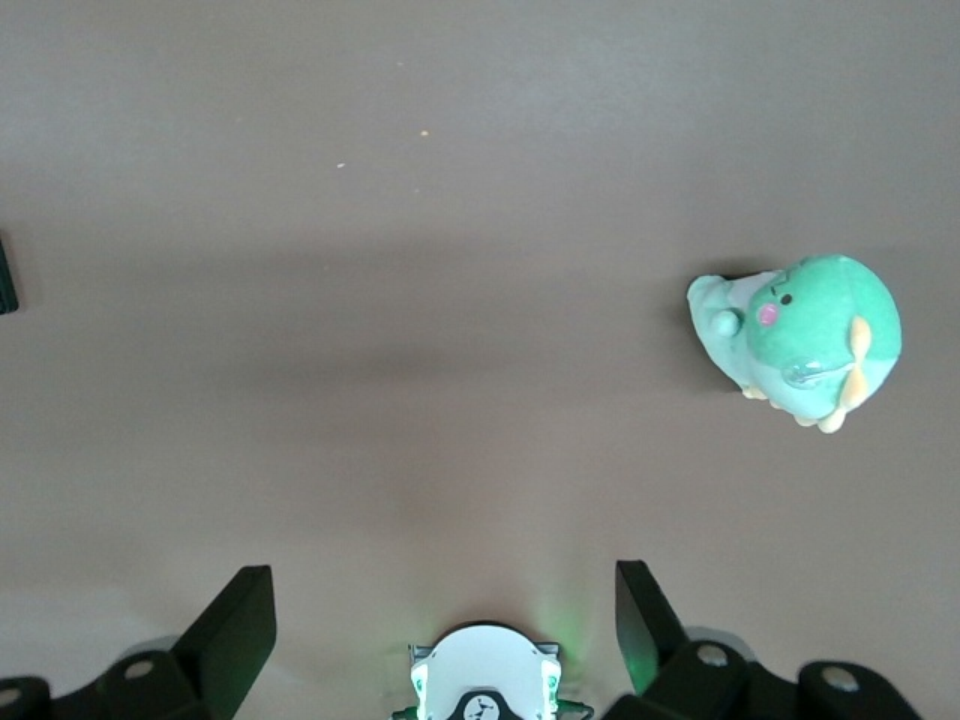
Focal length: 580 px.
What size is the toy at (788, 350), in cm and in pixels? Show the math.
True size ~ 15.7 cm
Opposite edges: (715, 363), (900, 331)
Size in the image = sqrt((900 - 715)**2 + (363 - 331)**2) = 188 px
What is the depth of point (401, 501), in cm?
65.9
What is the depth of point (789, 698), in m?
0.099
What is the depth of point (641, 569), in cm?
14.0
